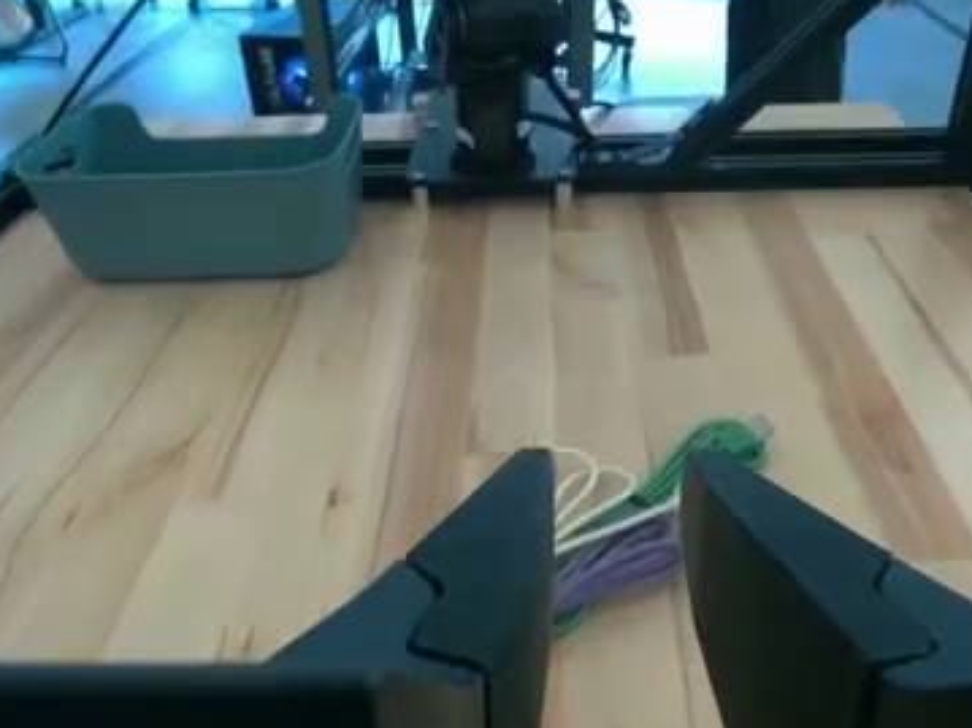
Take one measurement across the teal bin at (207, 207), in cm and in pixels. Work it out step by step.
Real size: about 20.1 cm
Edge pixels: (34, 196), (359, 184)
Size in the image = sqrt((359 - 34)^2 + (196 - 184)^2) = 325 px
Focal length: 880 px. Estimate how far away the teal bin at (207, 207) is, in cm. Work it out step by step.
Depth = focal length * real size / size in the image = 880 * 20.1 / 325 = 54.4 cm
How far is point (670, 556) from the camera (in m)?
0.369
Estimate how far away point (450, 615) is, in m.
0.065
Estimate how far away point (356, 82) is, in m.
2.434
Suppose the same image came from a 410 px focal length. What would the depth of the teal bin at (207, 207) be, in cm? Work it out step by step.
Depth = focal length * real size / size in the image = 410 * 20.1 / 325 = 25.4 cm
